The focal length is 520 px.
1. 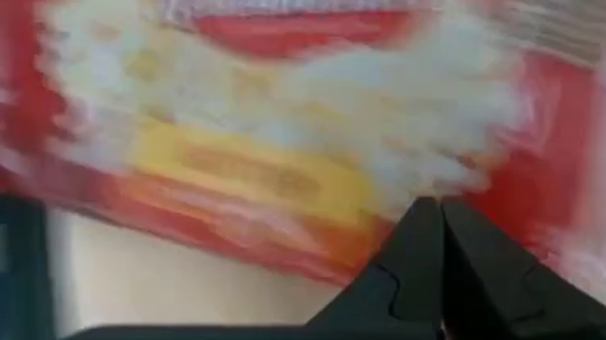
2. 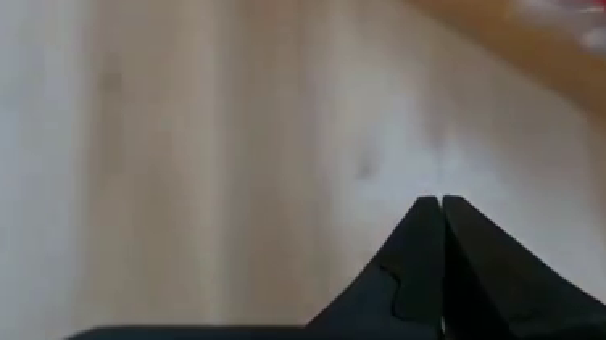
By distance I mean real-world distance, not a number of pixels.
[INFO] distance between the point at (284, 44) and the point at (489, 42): 8 cm.
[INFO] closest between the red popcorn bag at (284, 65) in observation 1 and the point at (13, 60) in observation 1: The red popcorn bag at (284, 65) in observation 1.
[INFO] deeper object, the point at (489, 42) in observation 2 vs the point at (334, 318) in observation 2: The point at (489, 42) in observation 2.
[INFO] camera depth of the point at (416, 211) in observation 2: 10 cm.
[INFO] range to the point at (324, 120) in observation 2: 20 cm.
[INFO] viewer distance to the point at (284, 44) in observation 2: 20 cm.
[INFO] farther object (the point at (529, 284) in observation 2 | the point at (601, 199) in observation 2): The point at (601, 199) in observation 2.
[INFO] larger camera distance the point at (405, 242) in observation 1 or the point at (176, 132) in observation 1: The point at (176, 132) in observation 1.
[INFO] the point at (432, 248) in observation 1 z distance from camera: 8 cm.
